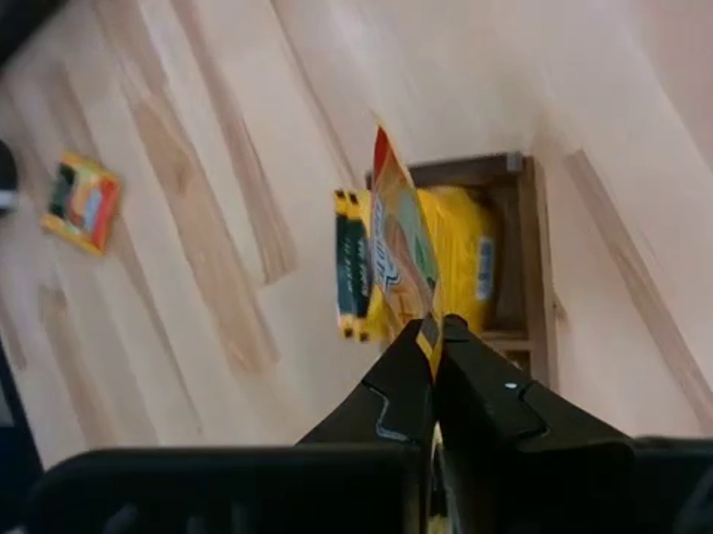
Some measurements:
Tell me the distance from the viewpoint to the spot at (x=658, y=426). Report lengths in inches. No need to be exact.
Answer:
9 in.
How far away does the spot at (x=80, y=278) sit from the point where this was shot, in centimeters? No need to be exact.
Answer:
The camera is 41 cm from the spot at (x=80, y=278).
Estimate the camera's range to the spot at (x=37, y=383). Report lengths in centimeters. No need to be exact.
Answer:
Somewhere near 44 cm.
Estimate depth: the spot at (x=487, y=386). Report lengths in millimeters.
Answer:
I'd estimate 73 mm.
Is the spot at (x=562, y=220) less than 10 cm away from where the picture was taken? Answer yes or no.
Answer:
no
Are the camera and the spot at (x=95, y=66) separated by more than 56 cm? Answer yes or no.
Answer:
no
